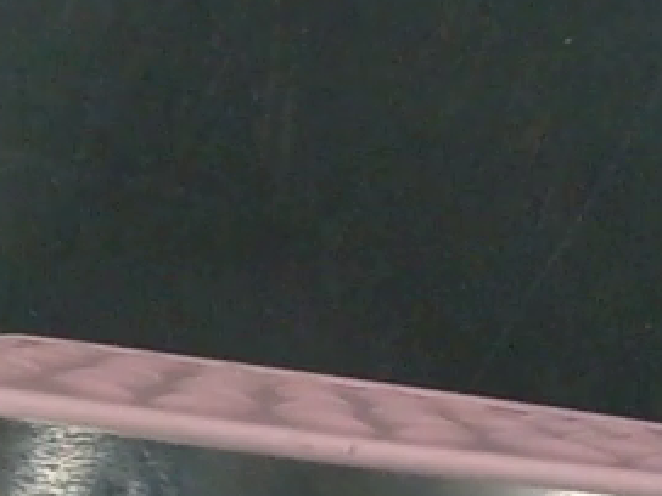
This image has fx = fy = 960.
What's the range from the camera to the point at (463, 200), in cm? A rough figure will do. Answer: Around 11 cm.
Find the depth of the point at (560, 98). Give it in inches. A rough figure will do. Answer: Around 5 in.
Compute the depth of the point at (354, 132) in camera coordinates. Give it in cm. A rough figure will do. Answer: Around 11 cm.
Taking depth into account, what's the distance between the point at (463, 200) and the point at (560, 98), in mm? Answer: Around 16 mm.
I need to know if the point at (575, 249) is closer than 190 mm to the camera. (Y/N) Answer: Y.
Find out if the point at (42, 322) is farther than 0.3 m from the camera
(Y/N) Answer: N.
